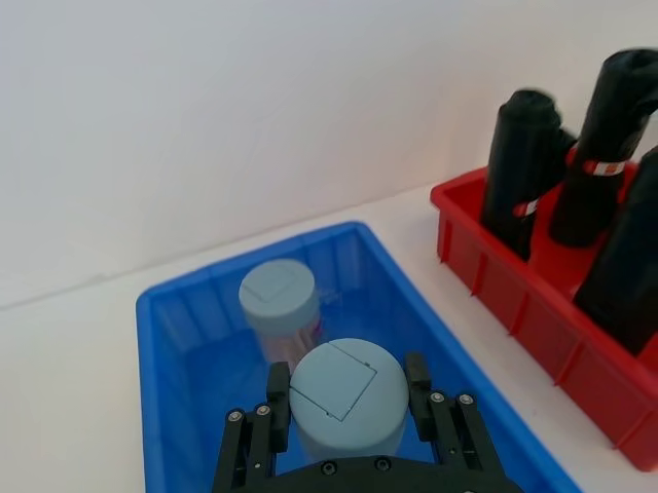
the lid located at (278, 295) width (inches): 1.8
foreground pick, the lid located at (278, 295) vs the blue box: lid
